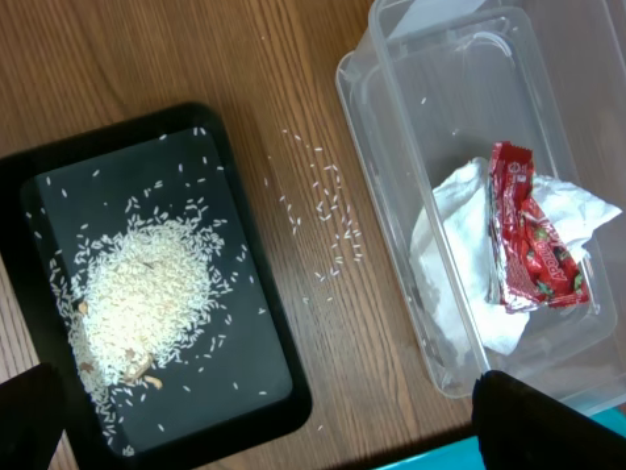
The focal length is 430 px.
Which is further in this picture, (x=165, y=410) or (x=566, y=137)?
(x=566, y=137)

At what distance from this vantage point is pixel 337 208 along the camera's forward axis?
0.38 meters

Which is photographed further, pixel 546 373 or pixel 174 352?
pixel 546 373

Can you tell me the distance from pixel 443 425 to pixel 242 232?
258 mm

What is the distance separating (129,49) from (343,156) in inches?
8.00

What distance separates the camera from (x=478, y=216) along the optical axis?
35.7 cm

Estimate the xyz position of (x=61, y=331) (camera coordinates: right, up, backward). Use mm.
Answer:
(-207, -79, -332)

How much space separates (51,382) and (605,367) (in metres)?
0.49

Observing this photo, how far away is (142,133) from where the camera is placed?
33.7cm

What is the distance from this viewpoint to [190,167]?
0.35 metres

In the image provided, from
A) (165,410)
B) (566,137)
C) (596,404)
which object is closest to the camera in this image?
(596,404)

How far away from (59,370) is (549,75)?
495 millimetres

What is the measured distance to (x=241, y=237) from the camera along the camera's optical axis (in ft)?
1.19

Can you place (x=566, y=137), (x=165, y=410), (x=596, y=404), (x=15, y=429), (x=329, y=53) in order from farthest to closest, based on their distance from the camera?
1. (x=566, y=137)
2. (x=329, y=53)
3. (x=165, y=410)
4. (x=596, y=404)
5. (x=15, y=429)

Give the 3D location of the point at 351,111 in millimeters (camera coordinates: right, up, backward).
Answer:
(33, 108, -379)

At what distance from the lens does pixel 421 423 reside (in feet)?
1.32

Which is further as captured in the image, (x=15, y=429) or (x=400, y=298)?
(x=400, y=298)

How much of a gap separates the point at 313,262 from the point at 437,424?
19.1 cm

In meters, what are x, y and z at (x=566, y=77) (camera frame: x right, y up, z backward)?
(0.217, 0.136, -0.388)

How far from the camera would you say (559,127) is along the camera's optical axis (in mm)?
410

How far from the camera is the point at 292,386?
0.37m

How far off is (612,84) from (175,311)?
388 mm

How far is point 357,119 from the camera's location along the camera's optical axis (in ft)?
1.25
